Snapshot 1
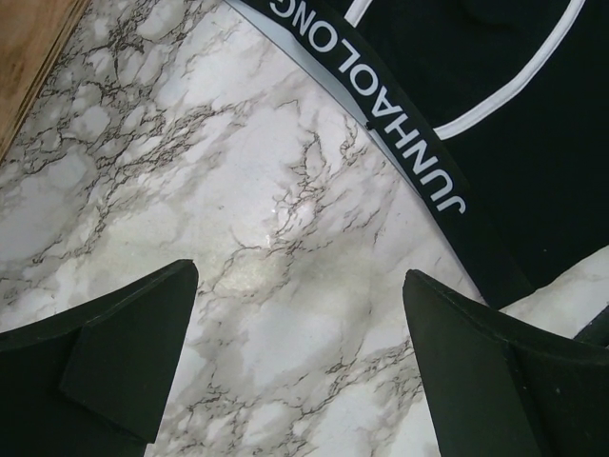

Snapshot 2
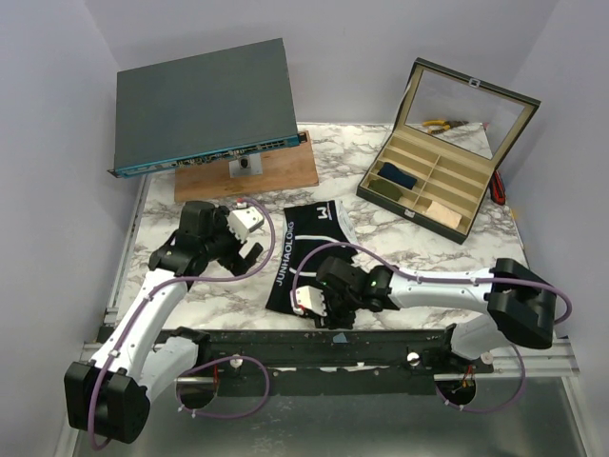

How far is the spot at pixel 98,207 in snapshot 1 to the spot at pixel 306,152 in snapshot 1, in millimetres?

164mm.

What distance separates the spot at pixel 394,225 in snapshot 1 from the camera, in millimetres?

259mm.

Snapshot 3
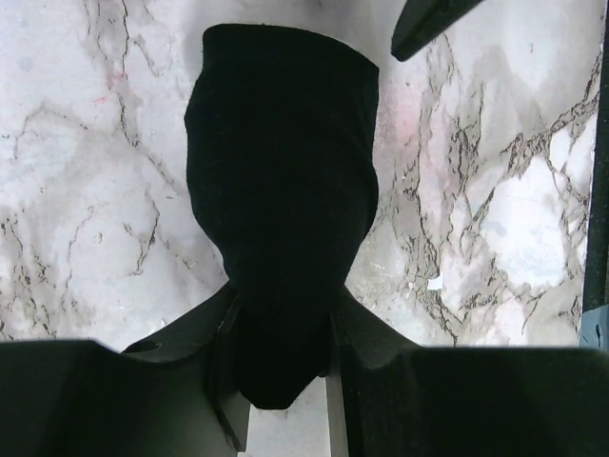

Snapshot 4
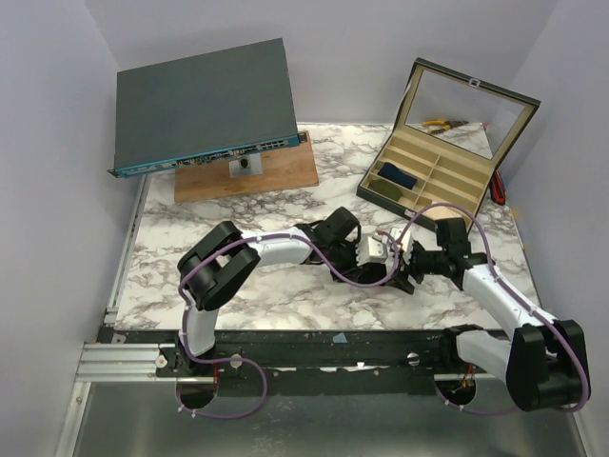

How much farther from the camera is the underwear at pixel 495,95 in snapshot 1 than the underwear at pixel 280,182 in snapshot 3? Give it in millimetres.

144mm.

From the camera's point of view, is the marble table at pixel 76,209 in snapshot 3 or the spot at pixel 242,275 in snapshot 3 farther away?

The marble table at pixel 76,209 in snapshot 3.

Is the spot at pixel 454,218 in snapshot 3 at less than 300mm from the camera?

Yes.

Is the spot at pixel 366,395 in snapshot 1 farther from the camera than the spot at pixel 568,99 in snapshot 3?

Yes.

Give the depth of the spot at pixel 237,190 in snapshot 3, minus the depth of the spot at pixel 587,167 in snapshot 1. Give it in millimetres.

-138mm.

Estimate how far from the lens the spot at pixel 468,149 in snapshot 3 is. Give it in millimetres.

157mm.

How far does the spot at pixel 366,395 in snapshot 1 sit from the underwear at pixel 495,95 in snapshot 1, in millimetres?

224mm.

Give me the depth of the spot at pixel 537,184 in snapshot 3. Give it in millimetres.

162mm.

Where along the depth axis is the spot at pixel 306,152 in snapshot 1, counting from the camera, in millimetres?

263mm.

